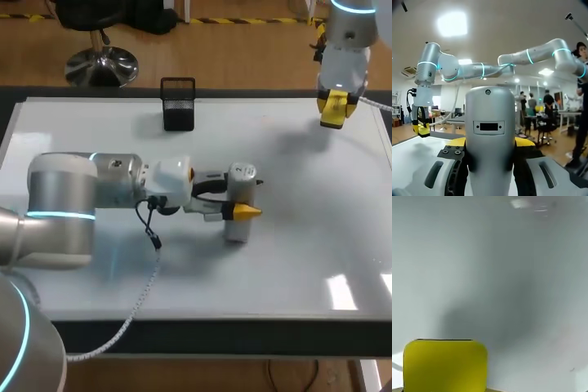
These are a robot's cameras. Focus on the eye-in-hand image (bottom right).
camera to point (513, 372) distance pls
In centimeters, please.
~18.1 cm
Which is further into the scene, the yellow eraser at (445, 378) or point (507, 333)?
point (507, 333)
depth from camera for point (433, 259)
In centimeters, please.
~17.8 cm
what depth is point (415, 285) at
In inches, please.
~6.7 in
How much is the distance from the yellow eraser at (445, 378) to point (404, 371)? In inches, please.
~0.9 in
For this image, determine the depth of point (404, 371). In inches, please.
~3.3 in
